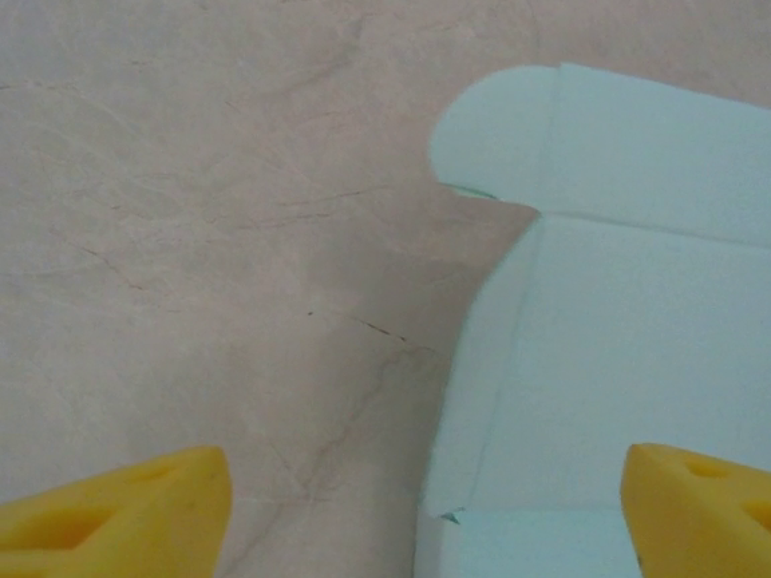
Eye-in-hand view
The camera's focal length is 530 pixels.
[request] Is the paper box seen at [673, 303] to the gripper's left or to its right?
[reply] right
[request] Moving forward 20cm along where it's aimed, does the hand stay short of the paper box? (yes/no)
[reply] No.
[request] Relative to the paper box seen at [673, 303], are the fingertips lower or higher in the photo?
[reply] Lower.
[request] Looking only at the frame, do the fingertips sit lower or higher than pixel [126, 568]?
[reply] Higher.
